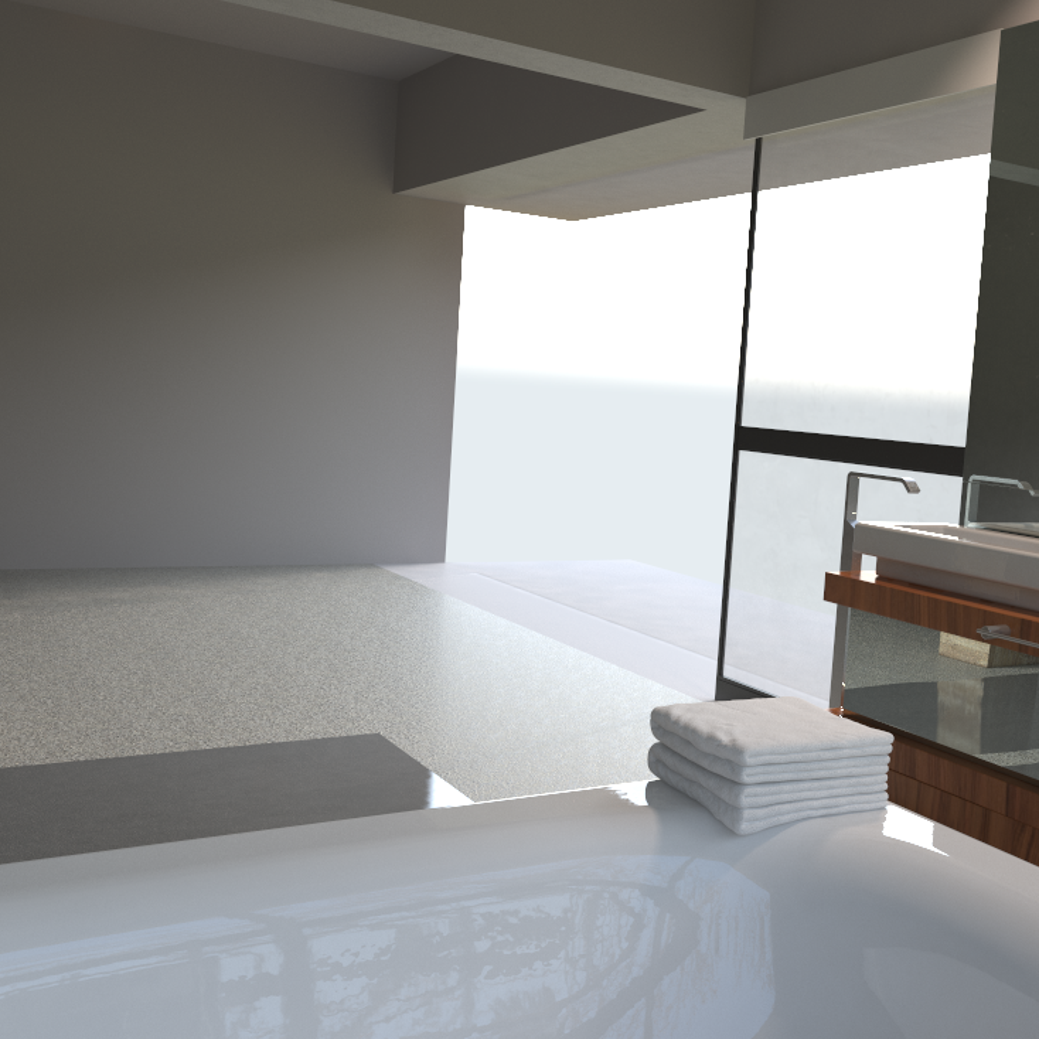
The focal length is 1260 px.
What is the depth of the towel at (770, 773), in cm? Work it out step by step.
Opposite edges: (648, 764), (892, 747)
Physical span ≈ 42.4 cm
Span in pixels = sqrt((892 - 648)^2 + (764 - 747)^2) = 245 px
Depth = focal length * physical span / span in pixels = 1260 * 42.4 / 245 = 218.1 cm
